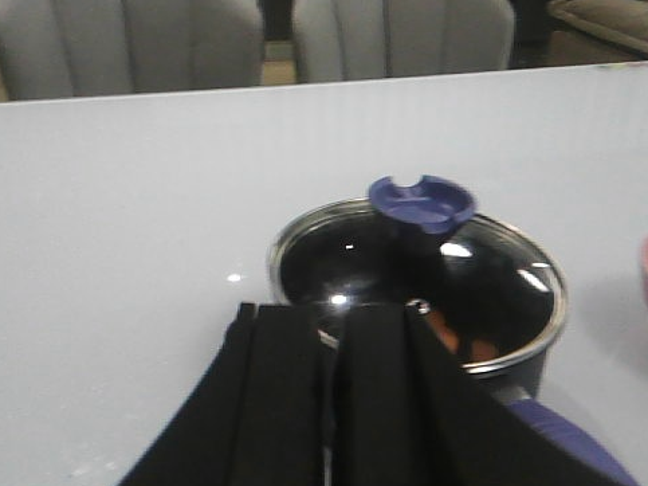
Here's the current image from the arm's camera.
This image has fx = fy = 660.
1. Which is more close to camera, the surface at (171, 224) or the surface at (565, 361)?
the surface at (565, 361)
2. Please estimate how far the surface at (592, 98) lies from the surface at (565, 361). I need it in centimeters. A rough figure will do. Don't use digits.
fifty-eight centimetres
3. camera to the surface at (263, 95) distance pls
I need it in centimeters. A rough figure will do. Don't use digits.
eighty-eight centimetres
4. Checking: how far is the surface at (565, 373) from my camera right now, in centimeters? A rough figure will do. Don't use digits.
forty-four centimetres
5. How far does the surface at (324, 388) lie from the point of view of this shot, in centimeters? A rough figure will do. Don't use digits.
ten centimetres
6. Could you figure out which of the surface at (592, 98) and the surface at (201, 46) is farther away?
the surface at (201, 46)
